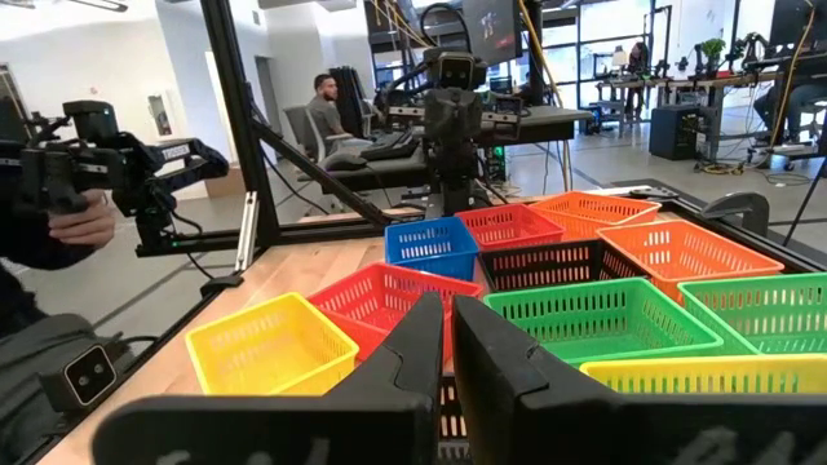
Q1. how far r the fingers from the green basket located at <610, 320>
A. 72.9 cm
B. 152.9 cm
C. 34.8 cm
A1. C. 34.8 cm

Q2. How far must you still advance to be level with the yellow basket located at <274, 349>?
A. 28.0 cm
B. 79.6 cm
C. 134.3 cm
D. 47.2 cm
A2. A. 28.0 cm

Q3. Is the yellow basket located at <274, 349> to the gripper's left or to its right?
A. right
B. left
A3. B. left

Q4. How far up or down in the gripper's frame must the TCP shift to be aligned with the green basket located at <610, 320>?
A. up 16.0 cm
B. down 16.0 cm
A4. B. down 16.0 cm

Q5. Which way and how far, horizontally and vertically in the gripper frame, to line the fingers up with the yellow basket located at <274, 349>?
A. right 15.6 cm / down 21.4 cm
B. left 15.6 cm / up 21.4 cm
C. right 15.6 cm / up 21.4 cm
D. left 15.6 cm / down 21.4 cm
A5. D. left 15.6 cm / down 21.4 cm

